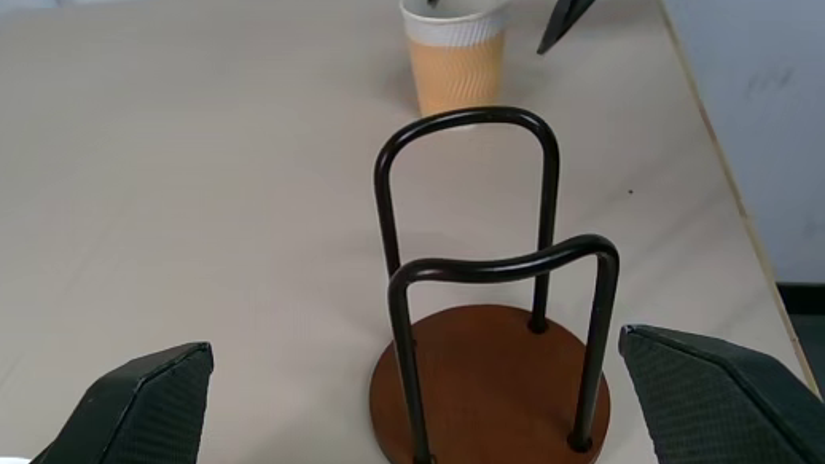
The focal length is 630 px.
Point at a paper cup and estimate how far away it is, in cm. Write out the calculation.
Position in the image: (456, 37)
Opposite edges: (410, 52), (504, 36)
Span in the image = sqrt((504 - 410)**2 + (52 - 36)**2) = 95 px
Actual span ~ 5.8 cm
Distance from the camera = focal length * actual span / span in the image = 630 * 5.8 / 95 = 38.5 cm
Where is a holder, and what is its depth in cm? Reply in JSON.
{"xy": [512, 391], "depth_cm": 25.2}
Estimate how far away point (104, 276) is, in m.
0.356
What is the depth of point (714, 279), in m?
0.295
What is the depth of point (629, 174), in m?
0.353
